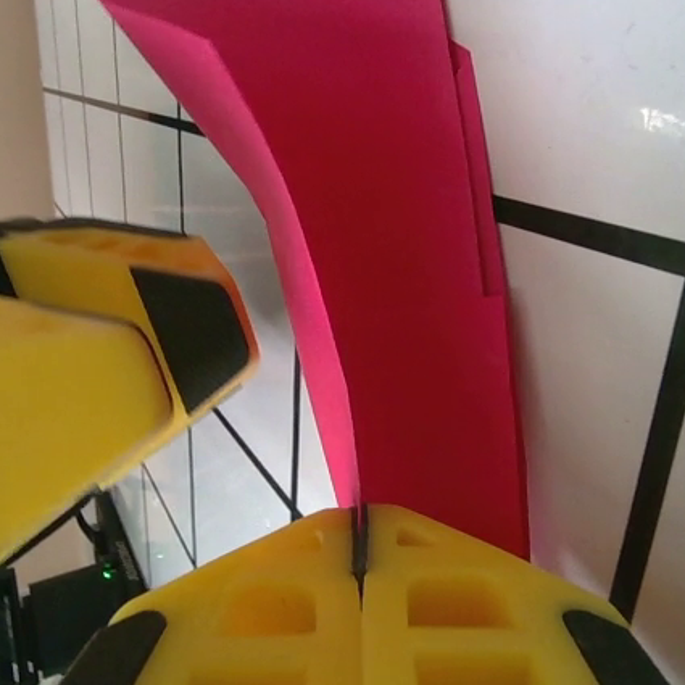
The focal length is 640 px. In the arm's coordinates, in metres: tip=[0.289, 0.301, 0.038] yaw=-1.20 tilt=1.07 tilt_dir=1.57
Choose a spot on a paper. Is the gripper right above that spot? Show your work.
Paper: pixel (381, 239)
Spot straight below the gripper: (449, 515)
Error right in the image: about -0.011 m
Error up in the image: about 0.044 m
Image right, in the arm's axes = (cos(yaw), sin(yaw)) = (cos(-1.20), sin(-1.20)) = (0.362, -0.932)
Image up, in the arm's axes = (-sin(yaw), cos(yaw)) = (0.932, 0.362)
Move = error right * image right + error up * image up = -0.011 * (0.362, -0.932) + 0.044 * (0.932, 0.362) = (0.037, 0.026) m
New position = tip + move = (0.289, 0.301) + (0.037, 0.026) = (0.326, 0.327) m
Distance to move = sqrt(0.037^2 + 0.026^2) = 0.045 m
Lined up (within 0.02 m)? 0.045 >= 0.02, so no
